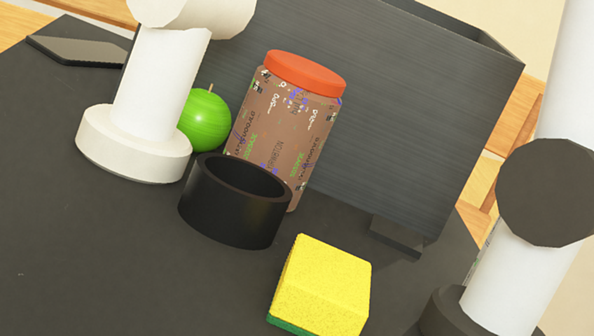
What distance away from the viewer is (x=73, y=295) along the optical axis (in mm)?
539

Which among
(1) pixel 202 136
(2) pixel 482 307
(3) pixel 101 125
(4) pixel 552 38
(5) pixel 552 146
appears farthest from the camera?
(4) pixel 552 38

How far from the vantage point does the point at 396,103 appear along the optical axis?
2.982 ft

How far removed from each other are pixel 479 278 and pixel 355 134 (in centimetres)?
28.5

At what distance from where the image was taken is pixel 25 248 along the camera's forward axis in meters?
0.57

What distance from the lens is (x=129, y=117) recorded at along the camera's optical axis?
0.76 m

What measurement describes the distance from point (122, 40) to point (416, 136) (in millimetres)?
516

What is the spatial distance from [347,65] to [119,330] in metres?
0.46

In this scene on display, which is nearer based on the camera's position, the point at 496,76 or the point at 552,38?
the point at 496,76

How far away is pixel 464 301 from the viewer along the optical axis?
2.273 feet

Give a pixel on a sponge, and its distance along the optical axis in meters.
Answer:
(321, 291), 0.605 meters

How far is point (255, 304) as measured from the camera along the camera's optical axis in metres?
0.63

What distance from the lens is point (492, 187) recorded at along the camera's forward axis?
2.29 m

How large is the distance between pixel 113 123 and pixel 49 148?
0.06m

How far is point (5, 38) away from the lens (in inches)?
91.51

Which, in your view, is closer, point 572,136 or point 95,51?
point 572,136

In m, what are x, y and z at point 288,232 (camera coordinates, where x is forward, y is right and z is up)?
(0.790, -0.008, -0.061)

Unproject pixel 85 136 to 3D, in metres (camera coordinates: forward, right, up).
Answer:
(0.755, -0.191, 0.028)
